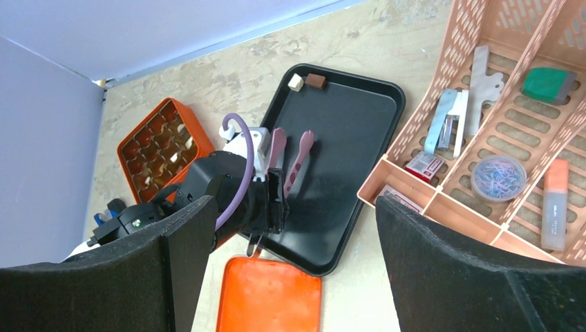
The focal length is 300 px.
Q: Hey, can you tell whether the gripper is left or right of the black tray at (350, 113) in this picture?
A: left
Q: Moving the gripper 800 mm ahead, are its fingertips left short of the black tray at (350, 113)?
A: no
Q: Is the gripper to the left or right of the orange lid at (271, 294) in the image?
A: right
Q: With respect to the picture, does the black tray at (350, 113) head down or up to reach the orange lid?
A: down
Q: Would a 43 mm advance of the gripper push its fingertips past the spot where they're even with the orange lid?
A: no
